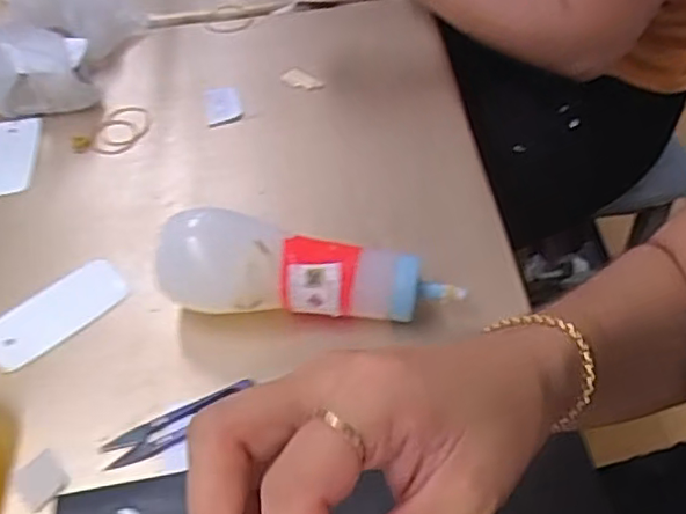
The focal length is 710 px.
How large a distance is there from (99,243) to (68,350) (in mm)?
110

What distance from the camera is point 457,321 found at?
1.646ft

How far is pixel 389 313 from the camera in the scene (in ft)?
1.581

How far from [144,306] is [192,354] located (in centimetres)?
6.2

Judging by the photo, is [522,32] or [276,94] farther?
[276,94]

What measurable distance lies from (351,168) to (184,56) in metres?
0.248

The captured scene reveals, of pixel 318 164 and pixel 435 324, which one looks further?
pixel 318 164

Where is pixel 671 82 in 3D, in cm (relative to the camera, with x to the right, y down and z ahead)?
(34.3, -18.2, 74.0)

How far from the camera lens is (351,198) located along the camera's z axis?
58.1 centimetres

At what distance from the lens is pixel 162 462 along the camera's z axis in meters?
0.435

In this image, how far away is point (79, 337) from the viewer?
0.506 m

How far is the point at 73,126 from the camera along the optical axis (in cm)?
65.4

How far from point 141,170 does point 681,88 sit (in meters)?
0.562

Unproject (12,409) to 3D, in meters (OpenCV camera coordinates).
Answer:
(-0.219, 0.101, 0.469)

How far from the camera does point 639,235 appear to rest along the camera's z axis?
92.6cm

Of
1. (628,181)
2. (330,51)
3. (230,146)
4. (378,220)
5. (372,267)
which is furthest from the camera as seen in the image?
(628,181)

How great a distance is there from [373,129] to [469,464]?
18.53 inches

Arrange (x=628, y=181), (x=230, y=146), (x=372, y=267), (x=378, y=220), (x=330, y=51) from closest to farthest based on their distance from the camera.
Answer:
1. (x=372, y=267)
2. (x=378, y=220)
3. (x=230, y=146)
4. (x=330, y=51)
5. (x=628, y=181)

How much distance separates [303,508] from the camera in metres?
0.177

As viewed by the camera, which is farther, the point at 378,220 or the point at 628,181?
the point at 628,181

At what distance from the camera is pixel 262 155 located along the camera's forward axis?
628mm

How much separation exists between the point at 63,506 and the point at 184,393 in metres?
0.101

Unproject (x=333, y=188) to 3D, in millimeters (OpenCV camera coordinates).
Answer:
(-8, -57, 589)
